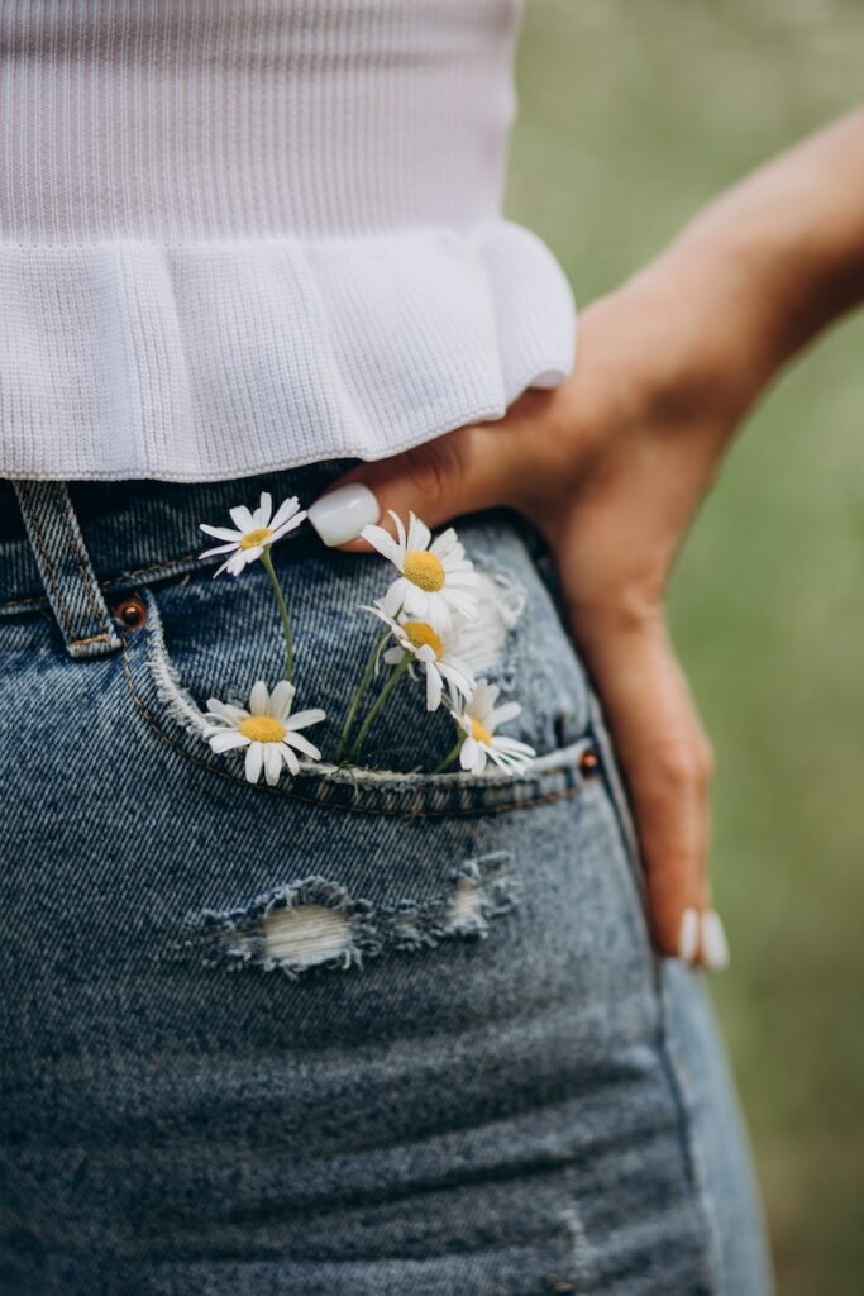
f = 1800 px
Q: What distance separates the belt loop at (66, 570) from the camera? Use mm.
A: 469 mm
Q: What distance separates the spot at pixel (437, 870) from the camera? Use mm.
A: 492 mm
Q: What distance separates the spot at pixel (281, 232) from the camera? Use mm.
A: 496 mm
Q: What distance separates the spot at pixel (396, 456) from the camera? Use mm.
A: 501 mm
